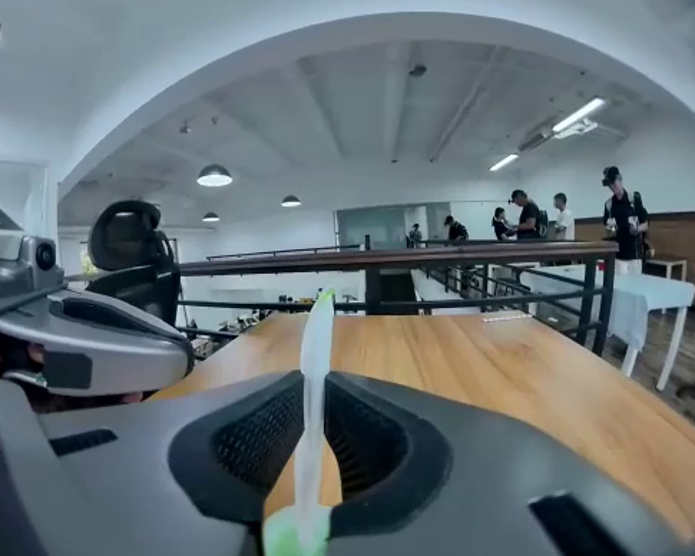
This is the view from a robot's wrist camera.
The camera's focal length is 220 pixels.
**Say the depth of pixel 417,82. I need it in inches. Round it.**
108 in

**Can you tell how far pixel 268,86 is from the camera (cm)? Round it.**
249 cm

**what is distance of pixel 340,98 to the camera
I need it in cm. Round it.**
311 cm

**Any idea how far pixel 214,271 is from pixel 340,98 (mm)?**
3778 mm

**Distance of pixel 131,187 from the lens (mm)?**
3902 mm

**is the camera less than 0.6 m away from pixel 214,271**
no

